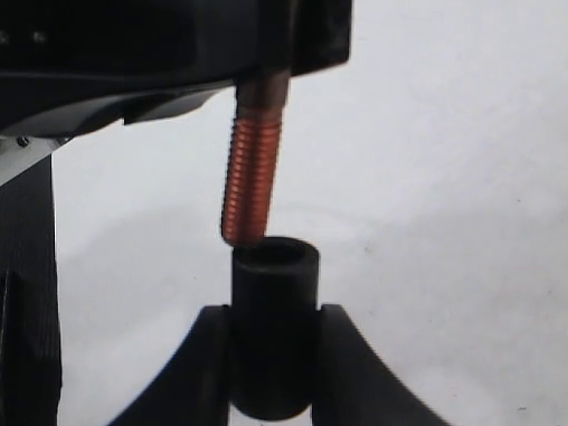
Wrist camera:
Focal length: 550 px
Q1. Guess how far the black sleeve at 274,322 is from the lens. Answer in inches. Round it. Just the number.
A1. 4

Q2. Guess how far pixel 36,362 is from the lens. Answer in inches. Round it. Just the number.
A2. 14

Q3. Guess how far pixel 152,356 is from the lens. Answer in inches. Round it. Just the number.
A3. 13

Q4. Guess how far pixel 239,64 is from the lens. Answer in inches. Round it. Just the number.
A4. 3

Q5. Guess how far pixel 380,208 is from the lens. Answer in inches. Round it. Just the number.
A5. 13

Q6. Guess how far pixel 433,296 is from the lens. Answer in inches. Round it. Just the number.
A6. 11

